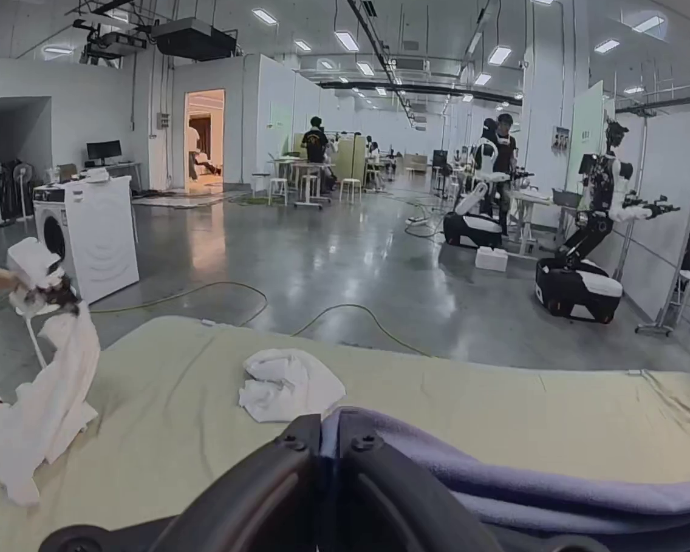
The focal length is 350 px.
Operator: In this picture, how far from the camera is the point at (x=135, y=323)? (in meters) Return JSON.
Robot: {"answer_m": 1.84}
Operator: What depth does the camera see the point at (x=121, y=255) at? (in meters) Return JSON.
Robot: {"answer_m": 2.15}
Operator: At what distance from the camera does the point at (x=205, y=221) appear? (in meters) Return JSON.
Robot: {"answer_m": 4.47}
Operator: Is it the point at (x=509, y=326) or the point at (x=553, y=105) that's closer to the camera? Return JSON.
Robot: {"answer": "point at (x=509, y=326)"}
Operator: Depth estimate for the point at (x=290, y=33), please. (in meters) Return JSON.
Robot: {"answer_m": 5.96}
